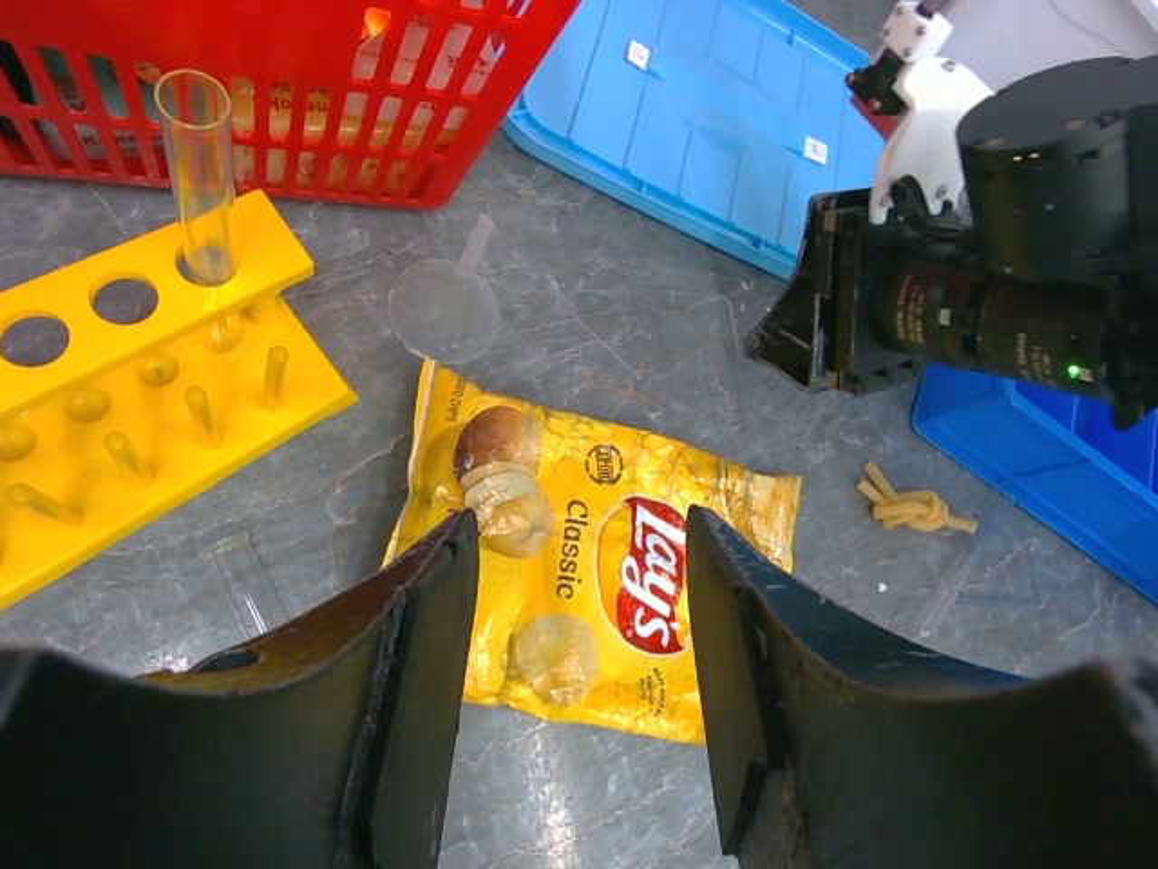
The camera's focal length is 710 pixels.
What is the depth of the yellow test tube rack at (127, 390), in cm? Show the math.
True span ~ 11.3 cm
Edges: (58, 270), (194, 497)
Span in pixels = sqrt((194 - 58)**2 + (497 - 270)**2) = 265 px
Distance = focal length * true span / span in pixels = 710 * 11.3 / 265 = 30.3 cm
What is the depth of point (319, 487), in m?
0.354
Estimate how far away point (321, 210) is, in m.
0.392
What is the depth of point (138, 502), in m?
0.310
